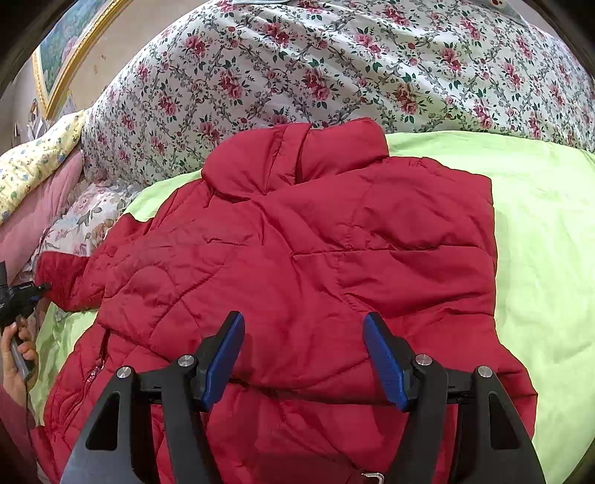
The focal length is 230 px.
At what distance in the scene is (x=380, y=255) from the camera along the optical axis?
0.476ft

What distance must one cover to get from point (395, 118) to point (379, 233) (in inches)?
10.94

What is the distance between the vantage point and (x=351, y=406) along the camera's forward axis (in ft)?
0.340

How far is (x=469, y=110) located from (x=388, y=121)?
0.498 ft

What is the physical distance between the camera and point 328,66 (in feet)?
0.857

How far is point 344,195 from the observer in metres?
0.168

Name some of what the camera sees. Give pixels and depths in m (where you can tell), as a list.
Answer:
- big floral quilt (335,67): 0.261 m
- lime green sheet (543,231)
- red puffer jacket (298,268): 0.173 m
- pink pillow (30,223)
- yellow flowery pillow (34,160)

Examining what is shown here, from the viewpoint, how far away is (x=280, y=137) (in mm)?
278

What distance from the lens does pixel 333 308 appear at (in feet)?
0.479

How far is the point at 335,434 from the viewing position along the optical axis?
0.094 metres

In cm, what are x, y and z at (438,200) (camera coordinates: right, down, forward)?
(9.4, -3.7, 13.4)

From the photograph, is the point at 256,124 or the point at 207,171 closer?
the point at 207,171

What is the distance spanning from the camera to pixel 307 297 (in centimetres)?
15.6

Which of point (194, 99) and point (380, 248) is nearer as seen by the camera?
point (380, 248)

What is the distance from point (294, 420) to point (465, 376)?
9.6 centimetres

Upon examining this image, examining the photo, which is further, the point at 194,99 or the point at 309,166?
the point at 194,99

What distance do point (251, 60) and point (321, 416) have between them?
1.467 feet

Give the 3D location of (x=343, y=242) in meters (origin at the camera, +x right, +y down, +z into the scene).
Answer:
(0.030, -0.008, 0.158)
